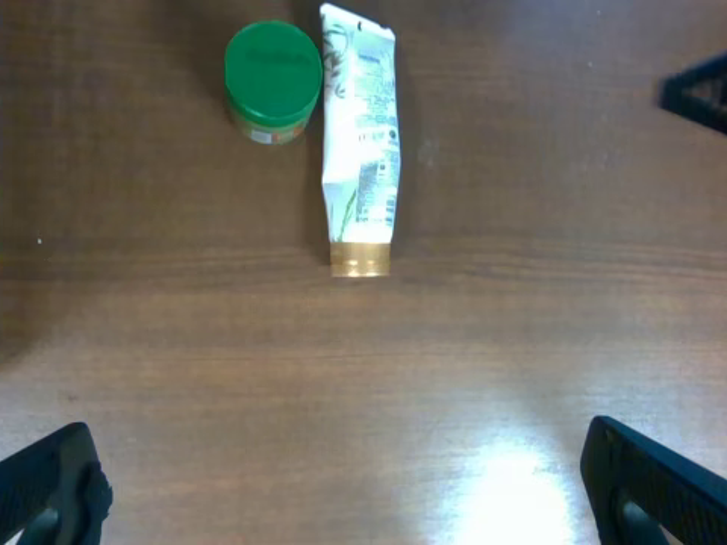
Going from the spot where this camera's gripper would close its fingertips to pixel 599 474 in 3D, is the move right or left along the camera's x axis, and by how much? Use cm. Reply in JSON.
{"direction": "right", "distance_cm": 4.8}

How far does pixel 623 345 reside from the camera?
48.4cm

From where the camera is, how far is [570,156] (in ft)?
1.528

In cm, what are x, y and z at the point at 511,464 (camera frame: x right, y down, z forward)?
(13.8, 17.9, 46.4)

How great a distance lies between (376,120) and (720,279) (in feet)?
1.275

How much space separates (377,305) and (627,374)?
0.260 m

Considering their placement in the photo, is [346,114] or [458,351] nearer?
[346,114]

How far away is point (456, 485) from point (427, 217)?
0.246m

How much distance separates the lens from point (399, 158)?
390 millimetres

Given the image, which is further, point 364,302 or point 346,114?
point 364,302

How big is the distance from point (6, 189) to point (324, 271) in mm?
259

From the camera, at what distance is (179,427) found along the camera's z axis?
402 mm

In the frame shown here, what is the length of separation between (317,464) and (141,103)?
13.22 inches

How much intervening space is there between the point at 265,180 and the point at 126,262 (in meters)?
0.131

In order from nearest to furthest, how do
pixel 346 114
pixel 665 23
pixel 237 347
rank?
pixel 346 114 → pixel 237 347 → pixel 665 23

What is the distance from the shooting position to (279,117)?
0.329 metres

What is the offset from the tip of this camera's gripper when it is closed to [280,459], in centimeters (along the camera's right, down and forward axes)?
(-6.7, 12.7, 32.5)

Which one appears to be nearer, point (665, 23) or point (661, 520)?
point (661, 520)

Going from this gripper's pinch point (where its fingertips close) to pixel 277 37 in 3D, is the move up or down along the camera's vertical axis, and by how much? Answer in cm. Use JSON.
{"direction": "up", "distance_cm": 19.2}

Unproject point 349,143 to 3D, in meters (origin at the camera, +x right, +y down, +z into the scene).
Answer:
(-0.012, -0.101, 0.386)

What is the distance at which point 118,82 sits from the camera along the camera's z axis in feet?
1.260

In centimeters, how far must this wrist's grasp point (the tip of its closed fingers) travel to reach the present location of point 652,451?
5.3

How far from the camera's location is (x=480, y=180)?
44.9 centimetres

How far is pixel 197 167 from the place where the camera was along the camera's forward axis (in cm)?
39.9

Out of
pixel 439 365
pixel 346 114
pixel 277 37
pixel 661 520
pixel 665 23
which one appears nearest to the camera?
pixel 661 520

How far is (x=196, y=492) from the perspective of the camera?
40.6 centimetres

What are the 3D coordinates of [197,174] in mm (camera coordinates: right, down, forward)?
(-137, -80, 399)
